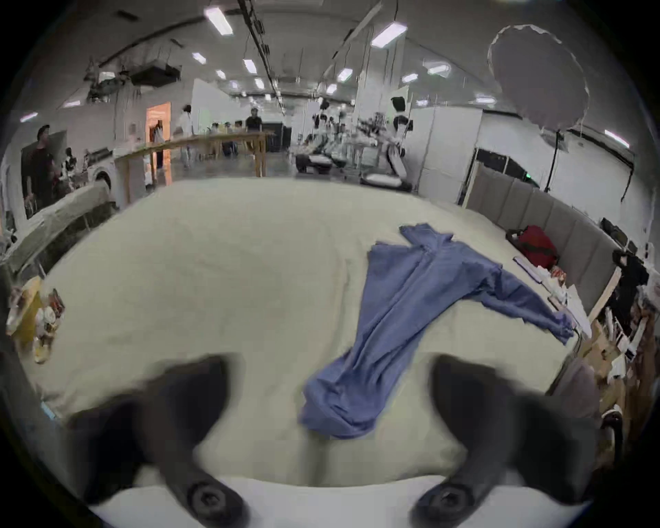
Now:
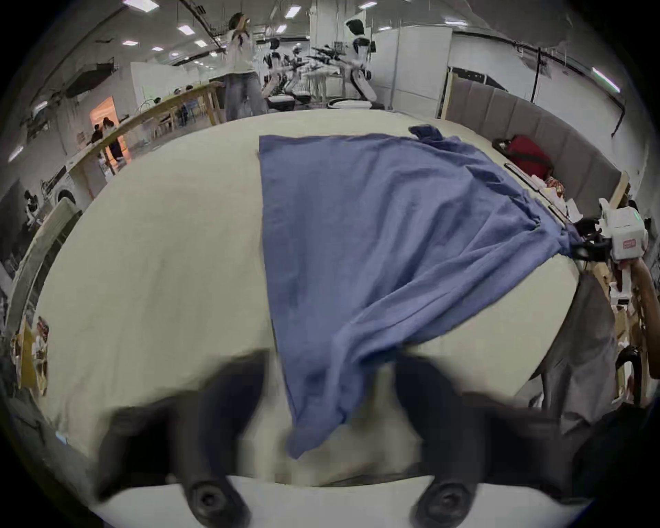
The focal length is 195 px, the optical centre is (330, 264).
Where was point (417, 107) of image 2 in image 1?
[441, 189]
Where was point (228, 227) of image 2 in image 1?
[288, 304]
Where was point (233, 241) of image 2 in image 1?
[294, 319]
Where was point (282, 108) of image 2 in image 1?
[319, 169]
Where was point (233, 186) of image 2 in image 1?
[289, 262]
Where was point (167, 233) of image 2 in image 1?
[228, 289]
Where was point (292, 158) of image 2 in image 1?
[338, 248]
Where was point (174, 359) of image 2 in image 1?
[238, 402]
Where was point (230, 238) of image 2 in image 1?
[291, 315]
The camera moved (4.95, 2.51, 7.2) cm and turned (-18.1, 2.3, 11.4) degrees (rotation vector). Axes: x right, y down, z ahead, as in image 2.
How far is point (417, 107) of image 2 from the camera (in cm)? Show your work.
In image 1: (441, 189)
Lens distortion: too large to triangulate
Depth ≈ 209.5 cm
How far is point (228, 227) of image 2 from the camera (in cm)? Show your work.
In image 1: (288, 304)
Lens distortion: too large to triangulate
Depth ≈ 19.9 cm
